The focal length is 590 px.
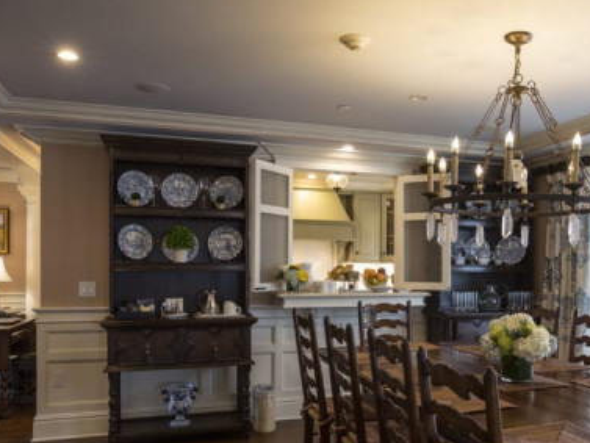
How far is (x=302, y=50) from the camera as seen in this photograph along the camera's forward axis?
328 centimetres

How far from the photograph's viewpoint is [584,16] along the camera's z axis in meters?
2.63

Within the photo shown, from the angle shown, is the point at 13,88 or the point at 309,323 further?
the point at 13,88

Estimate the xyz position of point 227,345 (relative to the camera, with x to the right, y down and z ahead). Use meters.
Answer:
(-0.52, 1.01, 4.84)

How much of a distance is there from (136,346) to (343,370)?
2.35m

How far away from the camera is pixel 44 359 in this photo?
504 cm

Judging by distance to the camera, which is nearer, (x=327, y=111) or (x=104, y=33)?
(x=104, y=33)

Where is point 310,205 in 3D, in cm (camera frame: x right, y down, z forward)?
(22, -17, 707)

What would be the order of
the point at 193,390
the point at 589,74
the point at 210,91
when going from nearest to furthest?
1. the point at 589,74
2. the point at 210,91
3. the point at 193,390

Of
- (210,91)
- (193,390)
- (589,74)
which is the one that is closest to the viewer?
(589,74)

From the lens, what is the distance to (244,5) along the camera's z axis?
2772mm

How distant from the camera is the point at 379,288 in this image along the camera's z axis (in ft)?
18.2

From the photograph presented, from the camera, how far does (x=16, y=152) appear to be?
578cm

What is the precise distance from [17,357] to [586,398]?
5.52 m

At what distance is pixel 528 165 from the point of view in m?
5.59

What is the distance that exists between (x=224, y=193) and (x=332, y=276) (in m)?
1.40

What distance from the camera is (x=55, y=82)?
160 inches

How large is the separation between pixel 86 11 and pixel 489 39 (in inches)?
76.2

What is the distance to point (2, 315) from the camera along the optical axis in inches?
254

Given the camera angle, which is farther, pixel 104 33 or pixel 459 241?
pixel 459 241

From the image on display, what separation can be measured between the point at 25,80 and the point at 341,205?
3924 mm

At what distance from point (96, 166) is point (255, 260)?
1527 mm

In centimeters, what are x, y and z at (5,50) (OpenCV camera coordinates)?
(-152, -90, 352)
